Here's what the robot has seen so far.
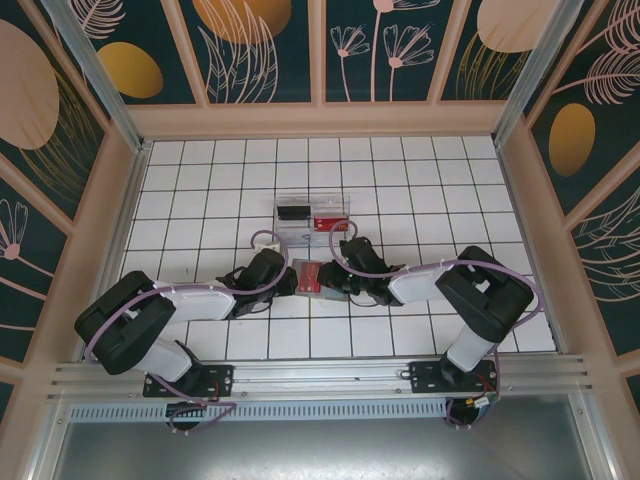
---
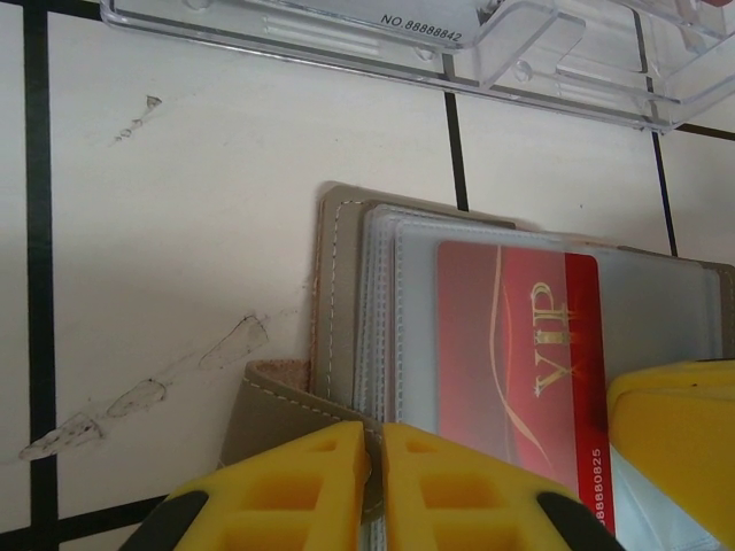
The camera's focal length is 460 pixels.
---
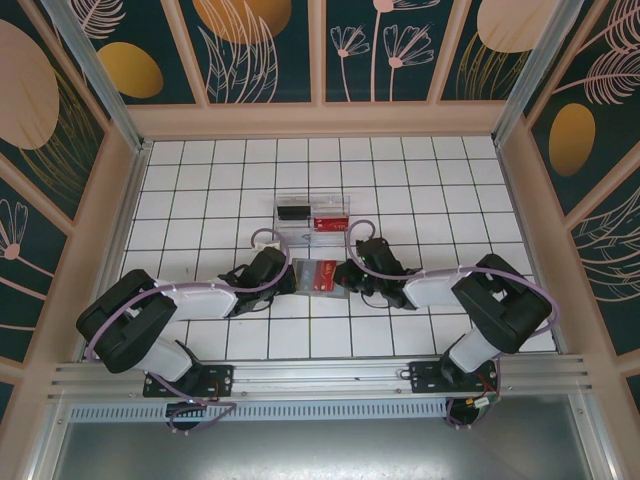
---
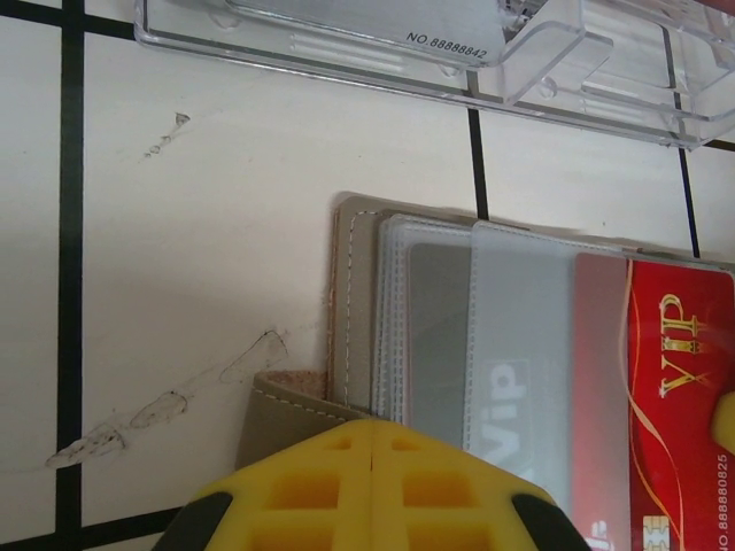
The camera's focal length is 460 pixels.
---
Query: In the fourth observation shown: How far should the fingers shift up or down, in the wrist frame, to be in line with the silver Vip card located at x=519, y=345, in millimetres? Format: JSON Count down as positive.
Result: {"down_mm": -7}
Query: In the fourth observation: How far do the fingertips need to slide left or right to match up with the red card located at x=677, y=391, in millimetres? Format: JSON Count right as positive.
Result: {"right_mm": 87}
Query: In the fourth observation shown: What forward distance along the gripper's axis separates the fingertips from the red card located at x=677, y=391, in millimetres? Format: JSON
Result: {"value_mm": 32}
